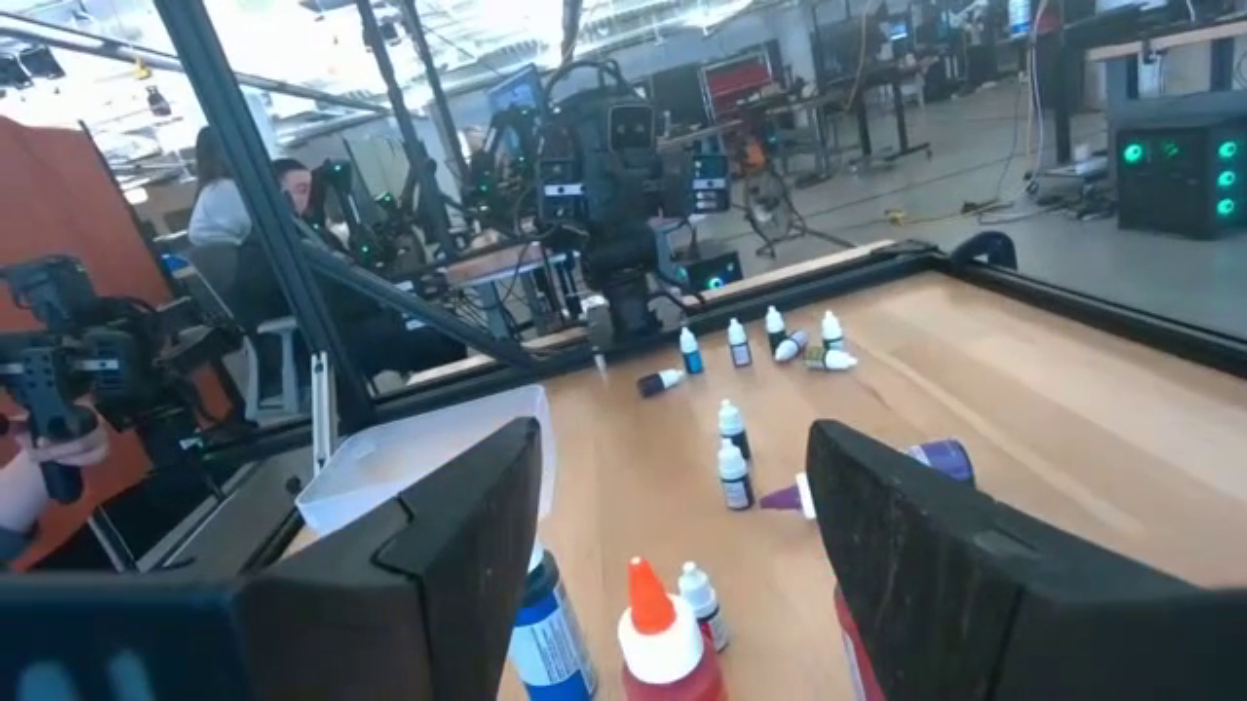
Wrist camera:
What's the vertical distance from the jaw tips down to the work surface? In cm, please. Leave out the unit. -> 20.1
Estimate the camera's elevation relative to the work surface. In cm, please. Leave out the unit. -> 25.6
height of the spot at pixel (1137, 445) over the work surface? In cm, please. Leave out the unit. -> 0.0
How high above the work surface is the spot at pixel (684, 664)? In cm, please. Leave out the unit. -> 8.9
